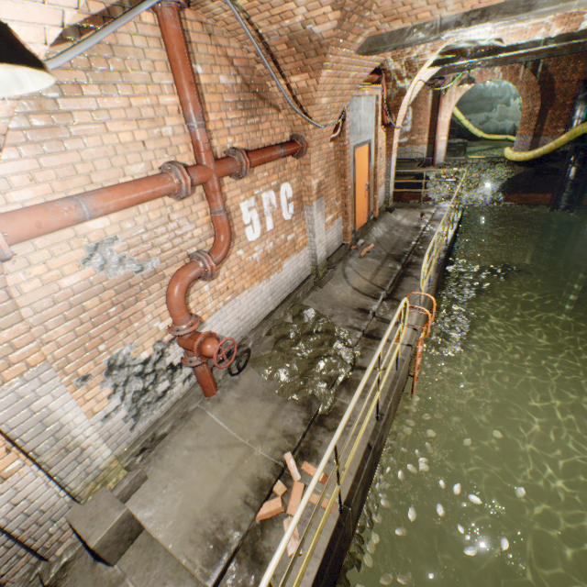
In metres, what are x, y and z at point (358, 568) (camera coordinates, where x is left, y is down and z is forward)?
(-0.81, 3.42, 3.65)

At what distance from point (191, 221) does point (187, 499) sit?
125 inches

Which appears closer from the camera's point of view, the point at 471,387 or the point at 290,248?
the point at 290,248

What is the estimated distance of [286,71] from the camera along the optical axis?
3.92m

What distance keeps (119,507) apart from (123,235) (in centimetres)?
260

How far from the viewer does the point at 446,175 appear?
15.9 meters

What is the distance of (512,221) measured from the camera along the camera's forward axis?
14.6m

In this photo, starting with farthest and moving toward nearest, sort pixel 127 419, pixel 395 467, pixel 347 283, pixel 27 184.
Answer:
pixel 395 467
pixel 347 283
pixel 127 419
pixel 27 184

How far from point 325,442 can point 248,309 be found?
225cm

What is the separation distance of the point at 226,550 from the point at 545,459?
9.59m

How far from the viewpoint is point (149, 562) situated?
2754mm

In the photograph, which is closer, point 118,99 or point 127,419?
point 118,99

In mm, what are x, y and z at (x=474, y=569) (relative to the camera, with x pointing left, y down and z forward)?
(-3886, 5913, 6297)

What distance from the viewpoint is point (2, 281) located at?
1980 millimetres

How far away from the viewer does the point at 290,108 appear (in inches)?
176

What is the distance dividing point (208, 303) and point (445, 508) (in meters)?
7.70

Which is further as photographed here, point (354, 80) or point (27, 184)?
point (354, 80)

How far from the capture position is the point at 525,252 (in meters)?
14.9

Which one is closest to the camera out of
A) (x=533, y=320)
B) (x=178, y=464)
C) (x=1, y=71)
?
(x=1, y=71)

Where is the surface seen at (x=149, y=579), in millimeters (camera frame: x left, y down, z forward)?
(1305, 2582, 2652)

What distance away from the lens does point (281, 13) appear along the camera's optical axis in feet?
10.0

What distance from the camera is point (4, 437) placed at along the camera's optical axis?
7.75ft

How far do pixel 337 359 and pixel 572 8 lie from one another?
4.98 metres
